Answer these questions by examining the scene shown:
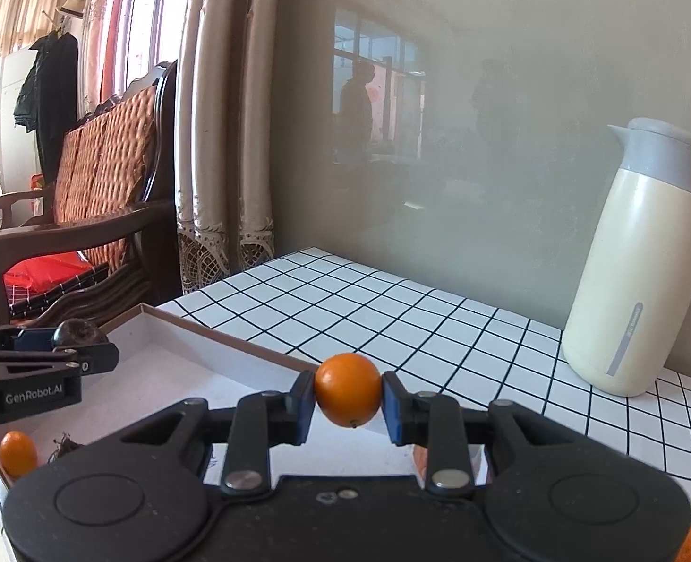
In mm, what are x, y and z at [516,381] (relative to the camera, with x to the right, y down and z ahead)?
(167, 97, 307)

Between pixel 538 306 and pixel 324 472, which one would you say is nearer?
pixel 324 472

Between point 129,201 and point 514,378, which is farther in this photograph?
point 129,201

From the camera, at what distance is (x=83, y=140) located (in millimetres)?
1092

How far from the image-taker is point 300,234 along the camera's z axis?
25.82 inches

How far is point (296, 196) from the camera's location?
0.638 meters

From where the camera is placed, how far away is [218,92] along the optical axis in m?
0.514

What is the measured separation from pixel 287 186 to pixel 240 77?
229 mm

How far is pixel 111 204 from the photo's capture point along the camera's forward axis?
75.6cm

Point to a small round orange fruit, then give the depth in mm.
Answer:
(349, 389), 127 mm

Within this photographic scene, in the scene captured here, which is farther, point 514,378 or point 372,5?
point 372,5

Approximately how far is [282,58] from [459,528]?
71.1 cm

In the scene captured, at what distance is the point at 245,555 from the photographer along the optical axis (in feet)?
0.123

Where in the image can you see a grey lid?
[662, 149]

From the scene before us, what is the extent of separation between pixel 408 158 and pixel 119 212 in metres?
0.567

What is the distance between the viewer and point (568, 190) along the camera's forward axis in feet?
1.196

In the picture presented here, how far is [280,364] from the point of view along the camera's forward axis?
26.0 cm

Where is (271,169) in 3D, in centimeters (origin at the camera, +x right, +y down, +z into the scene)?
(-14.5, -21.9, 65.7)

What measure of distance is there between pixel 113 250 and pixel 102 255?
0.374ft
